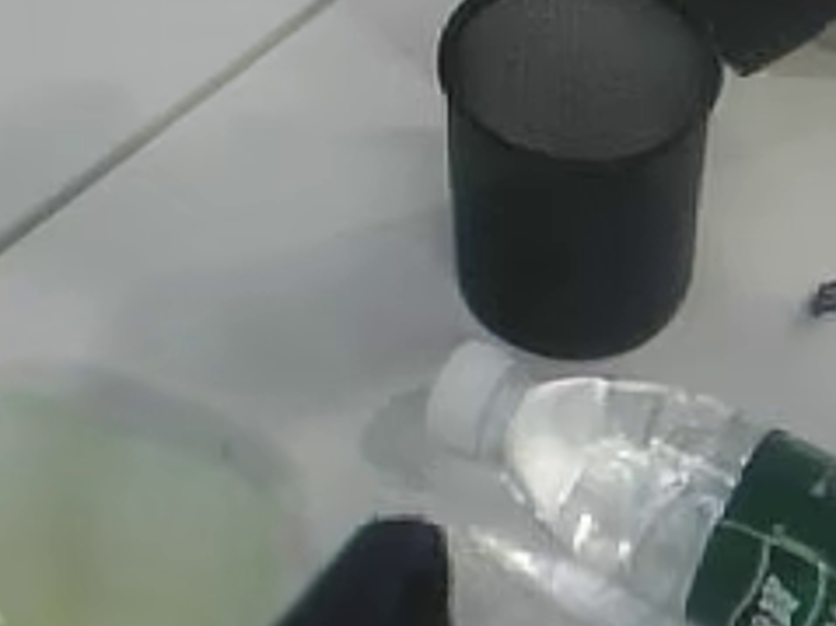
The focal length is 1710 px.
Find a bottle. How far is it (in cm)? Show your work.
Location: (722, 522)
Endpoints: (651, 610), (742, 417)
Apparent size = sqrt((742 - 651)**2 + (610 - 417)**2) = 213 px
Physical size ~ 6.0 cm
Distance from the camera = focal length * physical size / apparent size = 1710 * 6.0 / 213 = 48.2 cm
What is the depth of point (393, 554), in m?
0.111
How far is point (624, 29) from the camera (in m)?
0.521
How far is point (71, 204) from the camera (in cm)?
58.3
